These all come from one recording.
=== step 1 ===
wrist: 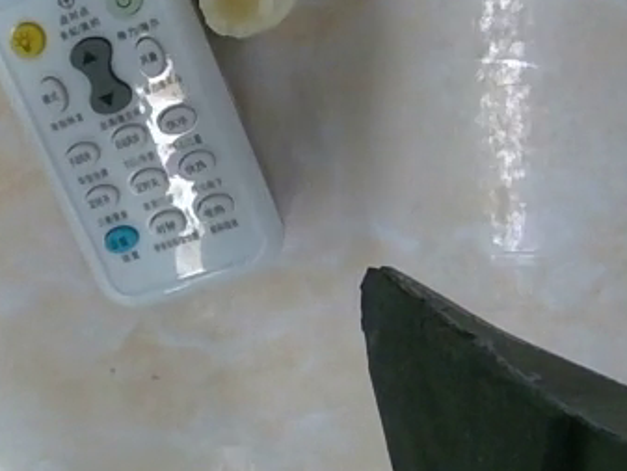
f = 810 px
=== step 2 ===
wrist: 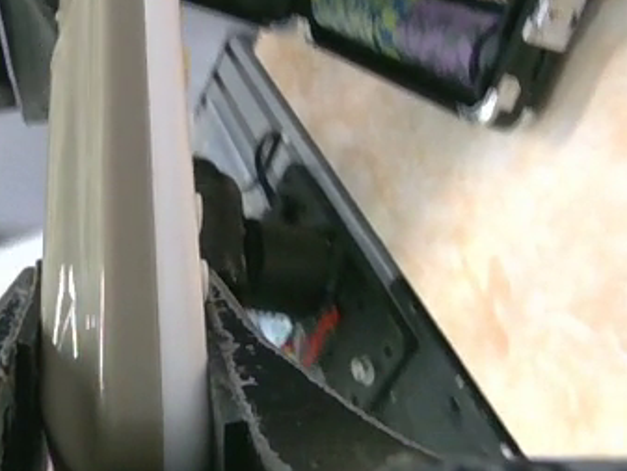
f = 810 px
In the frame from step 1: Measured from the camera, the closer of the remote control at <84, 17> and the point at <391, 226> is the remote control at <84, 17>.
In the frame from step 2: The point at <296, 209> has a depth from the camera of 60 cm.
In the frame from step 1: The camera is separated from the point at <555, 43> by 20 cm.
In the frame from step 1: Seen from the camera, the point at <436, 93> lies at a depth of 20 cm.
